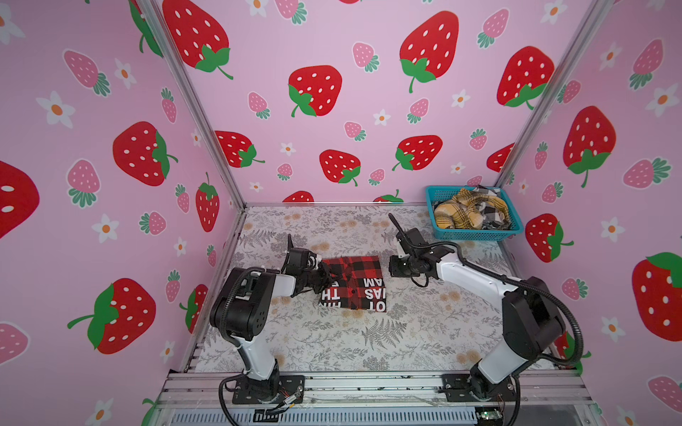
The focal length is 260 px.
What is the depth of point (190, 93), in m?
0.845
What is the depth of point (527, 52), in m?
0.792
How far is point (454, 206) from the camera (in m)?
1.063
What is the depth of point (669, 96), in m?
0.549
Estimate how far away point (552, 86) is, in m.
0.846
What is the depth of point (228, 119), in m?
0.955
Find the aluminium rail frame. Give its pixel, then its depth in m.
(411, 398), 0.742 m
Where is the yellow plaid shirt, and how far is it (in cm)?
(466, 210), 107.6 cm
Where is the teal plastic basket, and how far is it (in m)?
(456, 211), 1.061 m
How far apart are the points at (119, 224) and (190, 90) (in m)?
0.493
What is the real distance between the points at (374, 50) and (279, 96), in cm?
34.6
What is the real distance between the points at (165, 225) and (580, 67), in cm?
133.2
